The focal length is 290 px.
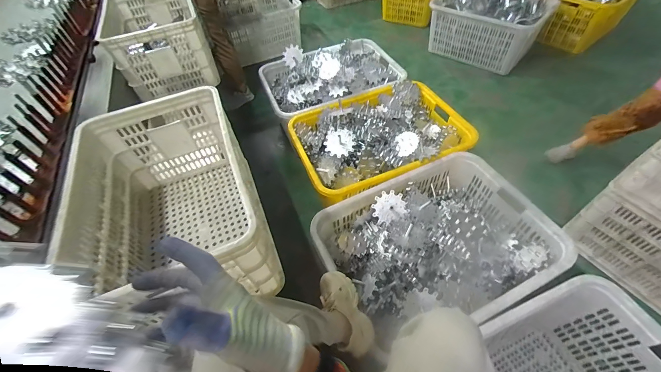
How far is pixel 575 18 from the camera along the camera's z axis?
2.015 metres

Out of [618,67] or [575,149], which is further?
[618,67]

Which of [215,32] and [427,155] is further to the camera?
[215,32]

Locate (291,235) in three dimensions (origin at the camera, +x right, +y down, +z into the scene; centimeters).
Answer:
(-21.2, 26.8, 156.7)

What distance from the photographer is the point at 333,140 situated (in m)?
1.345

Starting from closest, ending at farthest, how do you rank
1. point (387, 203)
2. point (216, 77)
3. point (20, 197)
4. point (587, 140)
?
point (20, 197) → point (387, 203) → point (216, 77) → point (587, 140)

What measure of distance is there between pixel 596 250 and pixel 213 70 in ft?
6.028

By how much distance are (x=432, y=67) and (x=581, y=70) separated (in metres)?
1.046

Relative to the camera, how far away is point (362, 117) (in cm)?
142.5

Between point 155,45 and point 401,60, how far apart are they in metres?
1.891

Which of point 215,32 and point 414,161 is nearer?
point 414,161

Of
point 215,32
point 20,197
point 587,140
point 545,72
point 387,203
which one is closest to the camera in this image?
point 20,197

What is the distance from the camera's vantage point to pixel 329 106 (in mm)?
1577

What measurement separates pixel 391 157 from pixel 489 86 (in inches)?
66.23

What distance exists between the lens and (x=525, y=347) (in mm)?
1112

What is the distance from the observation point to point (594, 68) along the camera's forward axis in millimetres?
2100

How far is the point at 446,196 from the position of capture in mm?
1231

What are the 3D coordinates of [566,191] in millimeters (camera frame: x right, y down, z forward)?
(1173, 29, 1439)

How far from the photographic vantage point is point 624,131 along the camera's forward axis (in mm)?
1379

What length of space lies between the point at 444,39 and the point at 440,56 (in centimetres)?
19.3

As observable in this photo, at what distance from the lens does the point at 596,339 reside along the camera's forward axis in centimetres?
97.4

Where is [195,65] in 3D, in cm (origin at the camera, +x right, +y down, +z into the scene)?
(-57.8, -51.7, 124.2)

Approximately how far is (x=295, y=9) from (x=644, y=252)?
2629mm
